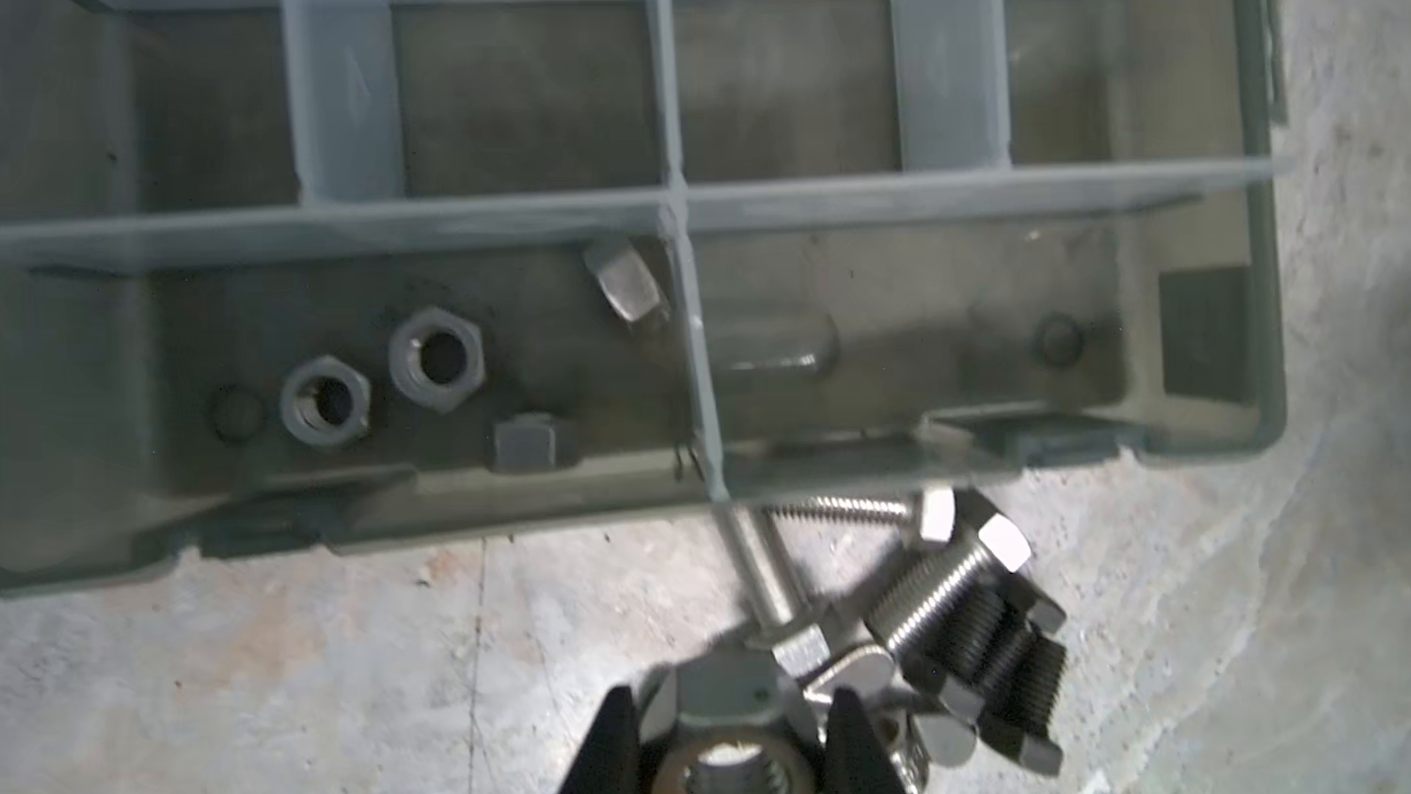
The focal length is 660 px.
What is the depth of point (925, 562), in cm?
19.1
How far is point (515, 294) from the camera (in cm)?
18.8
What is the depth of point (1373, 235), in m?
0.222
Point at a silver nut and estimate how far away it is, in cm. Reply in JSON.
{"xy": [436, 348], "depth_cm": 18.2}
